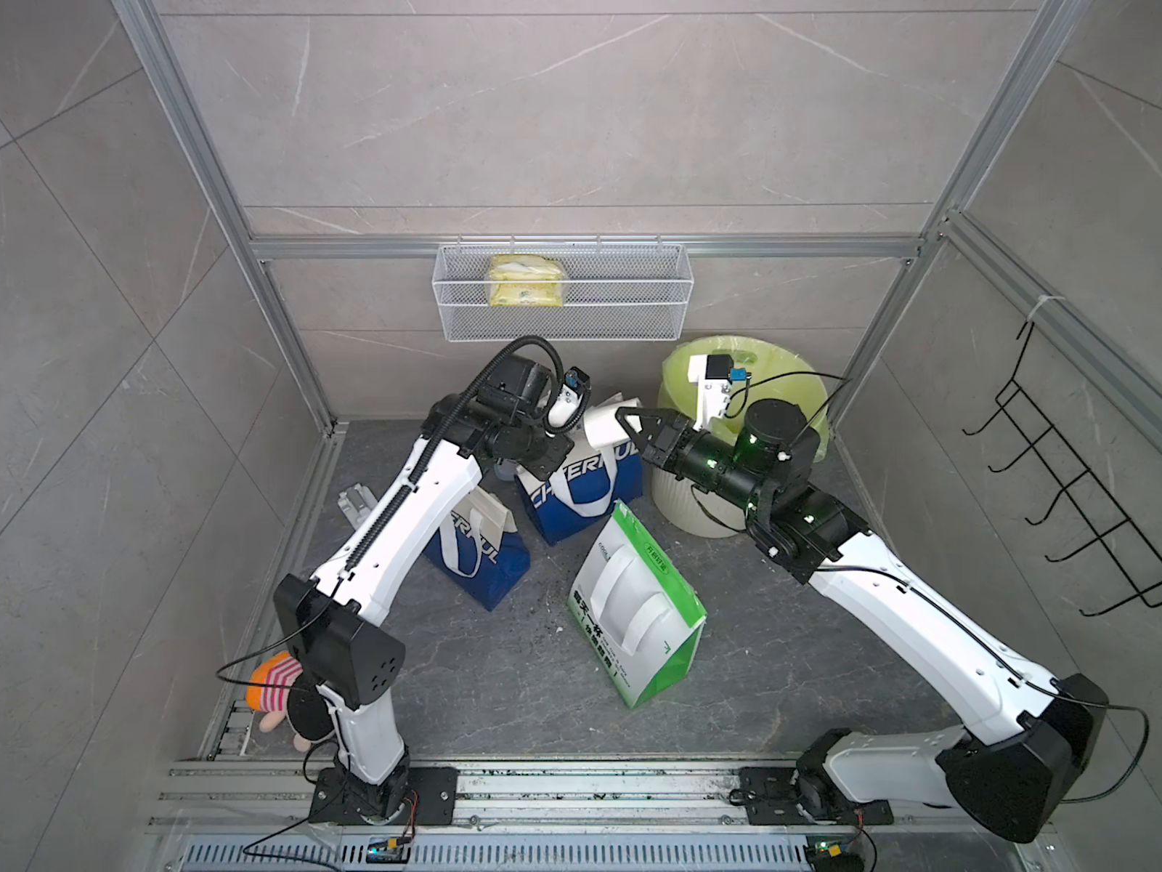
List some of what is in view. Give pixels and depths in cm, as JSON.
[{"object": "yellow wet wipes pack", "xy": [515, 280], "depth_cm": 88.8}, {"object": "white wire mesh basket", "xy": [606, 294], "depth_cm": 90.6}, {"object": "black wire hook rack", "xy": [1117, 538], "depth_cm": 65.1}]
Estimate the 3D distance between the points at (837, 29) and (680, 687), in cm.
97.4
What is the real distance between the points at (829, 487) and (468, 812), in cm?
90.7
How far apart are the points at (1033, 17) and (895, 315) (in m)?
0.444
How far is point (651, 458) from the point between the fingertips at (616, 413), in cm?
10.1
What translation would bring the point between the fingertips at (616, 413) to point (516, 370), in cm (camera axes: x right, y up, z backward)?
-11.9, 3.9, 7.7
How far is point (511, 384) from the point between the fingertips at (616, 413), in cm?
14.8
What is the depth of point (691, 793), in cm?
76.2
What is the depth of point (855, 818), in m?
0.731
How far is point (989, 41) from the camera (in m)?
0.733
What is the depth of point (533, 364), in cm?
59.9
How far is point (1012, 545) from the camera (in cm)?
80.1
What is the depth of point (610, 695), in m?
0.838
